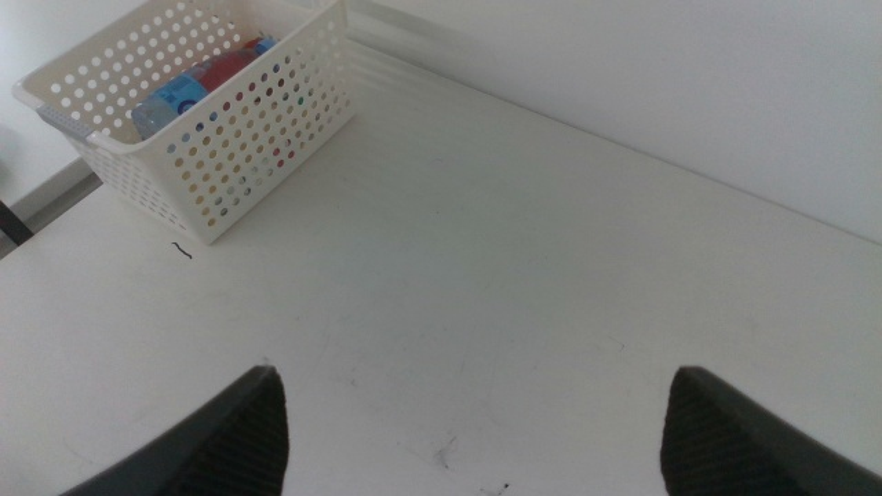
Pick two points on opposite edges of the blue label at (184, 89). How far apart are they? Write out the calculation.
True size ≈ 3.7 cm
Edge pixels: (168, 103), (196, 81)
Size in the image = √((196 - 168)² + (103 - 81)²) = 36 px
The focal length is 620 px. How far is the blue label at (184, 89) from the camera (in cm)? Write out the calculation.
Distance from the camera = focal length × true size / size in the image = 620 × 3.7 / 36 = 63.7 cm
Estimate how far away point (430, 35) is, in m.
0.718
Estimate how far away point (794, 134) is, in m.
0.531
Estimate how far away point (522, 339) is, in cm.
51.4
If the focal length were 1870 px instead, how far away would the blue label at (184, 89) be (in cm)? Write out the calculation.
Distance from the camera = focal length × true size / size in the image = 1870 × 3.7 / 36 = 192.2 cm
